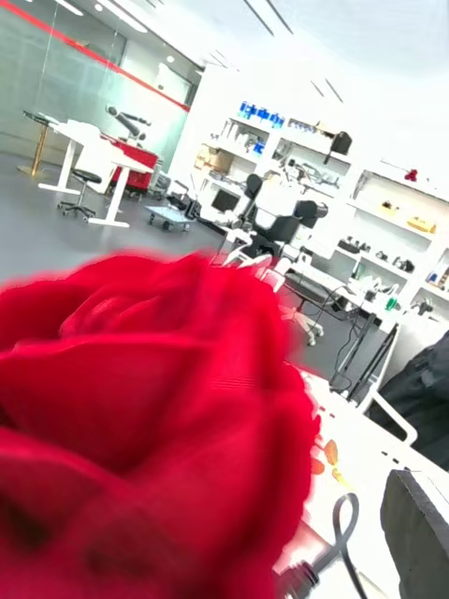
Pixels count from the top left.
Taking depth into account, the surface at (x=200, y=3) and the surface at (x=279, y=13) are 1.12 metres apart.
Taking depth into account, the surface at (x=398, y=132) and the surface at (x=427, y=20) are 1.46 metres apart.
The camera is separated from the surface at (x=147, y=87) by 5.47 metres.
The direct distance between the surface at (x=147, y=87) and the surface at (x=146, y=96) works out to 0.13 metres.
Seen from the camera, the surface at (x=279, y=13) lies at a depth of 4.15 metres.
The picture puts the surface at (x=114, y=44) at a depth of 5.01 metres.
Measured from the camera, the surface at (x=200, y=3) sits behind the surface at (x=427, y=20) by 1.27 metres.
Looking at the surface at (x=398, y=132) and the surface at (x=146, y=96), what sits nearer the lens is the surface at (x=398, y=132).
